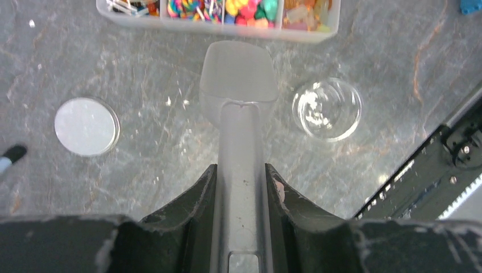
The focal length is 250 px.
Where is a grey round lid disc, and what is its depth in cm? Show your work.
Pixel: (86, 125)
Edges: (86, 98), (86, 156)
Span in the image = 156 - 98 = 58 px
Physical span ≈ 8.3 cm
Depth = focal length * physical span / span in the image = 250 * 8.3 / 58 = 35.8 cm
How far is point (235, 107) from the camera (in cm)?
15.4
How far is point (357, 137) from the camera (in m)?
0.391
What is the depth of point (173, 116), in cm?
36.2
